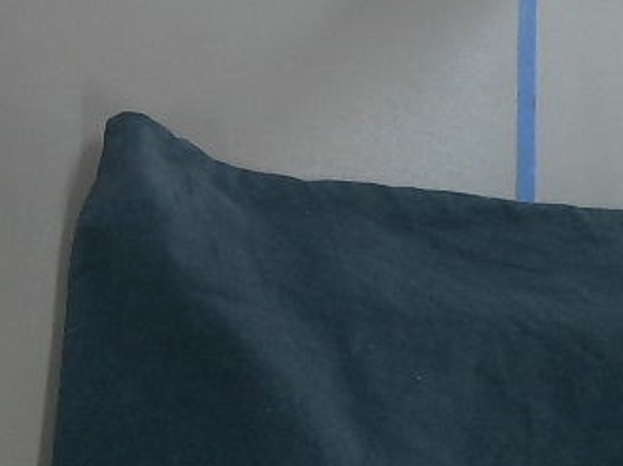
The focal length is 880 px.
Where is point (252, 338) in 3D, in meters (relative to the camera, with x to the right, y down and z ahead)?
(-0.023, 0.040, 0.333)

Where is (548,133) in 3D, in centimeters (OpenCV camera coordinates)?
(11.4, -4.8, 43.5)

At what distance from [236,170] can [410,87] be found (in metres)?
0.099

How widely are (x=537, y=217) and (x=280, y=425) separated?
16.5cm

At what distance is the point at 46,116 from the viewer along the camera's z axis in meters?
0.348

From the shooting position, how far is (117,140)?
339mm

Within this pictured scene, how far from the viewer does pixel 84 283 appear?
32.9 centimetres

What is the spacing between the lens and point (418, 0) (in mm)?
431

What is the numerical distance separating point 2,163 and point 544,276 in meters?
0.241

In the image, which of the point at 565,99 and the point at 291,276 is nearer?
the point at 291,276

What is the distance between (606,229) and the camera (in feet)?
1.405

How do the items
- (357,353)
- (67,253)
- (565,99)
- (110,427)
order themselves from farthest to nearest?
(565,99)
(357,353)
(67,253)
(110,427)

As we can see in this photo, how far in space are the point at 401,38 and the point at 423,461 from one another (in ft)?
0.637

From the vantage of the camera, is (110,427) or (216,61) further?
(216,61)

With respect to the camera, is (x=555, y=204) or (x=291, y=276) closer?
(x=291, y=276)

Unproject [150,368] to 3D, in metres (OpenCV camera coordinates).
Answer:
(-0.060, 0.050, 0.323)

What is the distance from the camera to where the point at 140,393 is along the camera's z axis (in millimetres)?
320

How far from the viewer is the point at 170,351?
325mm

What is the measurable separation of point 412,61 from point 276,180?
3.81 inches

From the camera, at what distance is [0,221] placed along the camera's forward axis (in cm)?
32.9

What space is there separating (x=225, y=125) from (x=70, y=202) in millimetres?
76

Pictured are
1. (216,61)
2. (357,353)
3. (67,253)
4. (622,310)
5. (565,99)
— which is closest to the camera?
(67,253)

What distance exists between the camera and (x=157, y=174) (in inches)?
13.10
